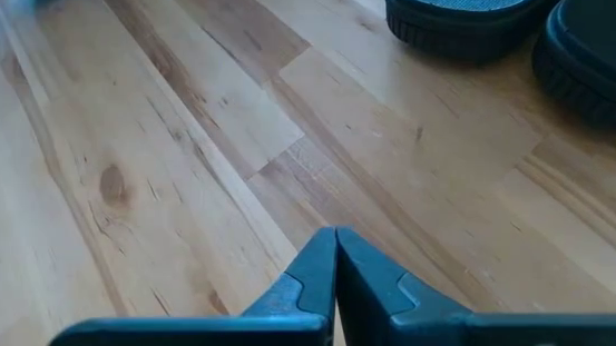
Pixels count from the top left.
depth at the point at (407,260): 16.4 cm
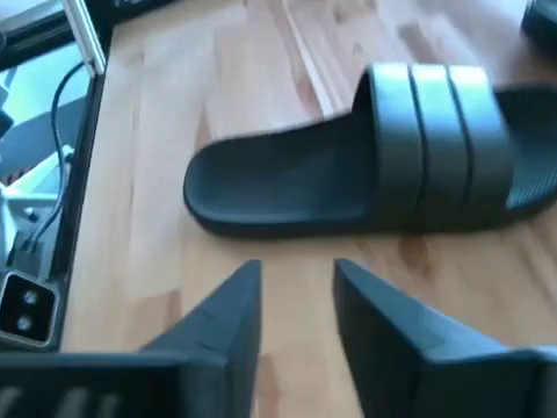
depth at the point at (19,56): 52.4 cm
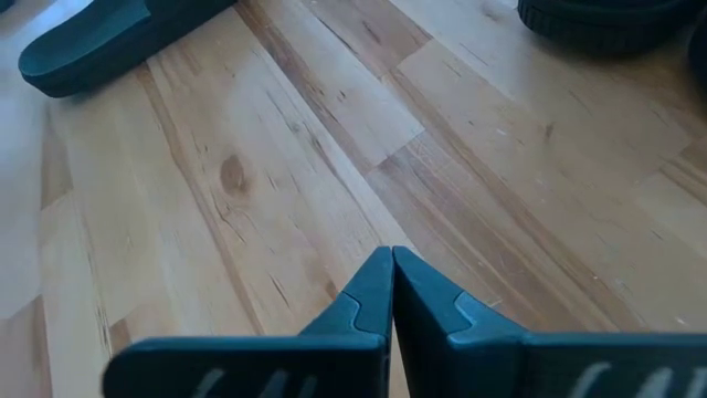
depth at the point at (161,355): 3.5 cm
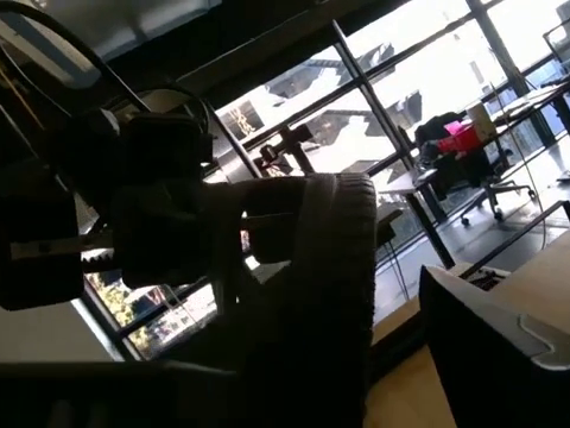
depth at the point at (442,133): 270.3 cm
